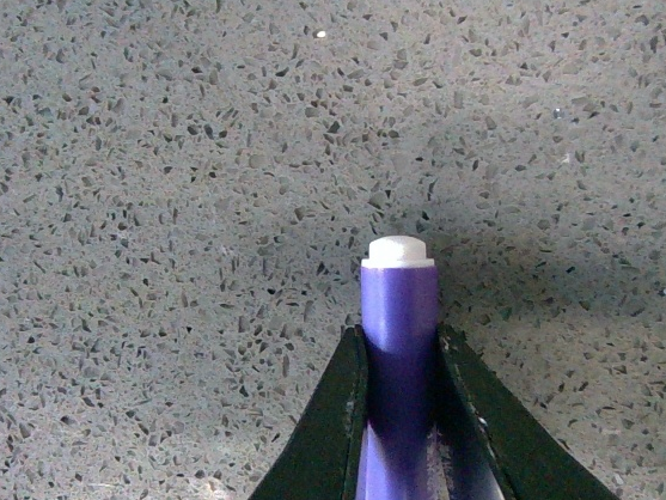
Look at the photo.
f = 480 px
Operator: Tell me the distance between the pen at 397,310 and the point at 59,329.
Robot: ~8.4 centimetres
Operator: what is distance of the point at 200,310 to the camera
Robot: ~11.4 centimetres
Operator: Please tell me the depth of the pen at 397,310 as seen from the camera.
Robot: ~8.9 centimetres
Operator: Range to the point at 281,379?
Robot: ~11.1 centimetres
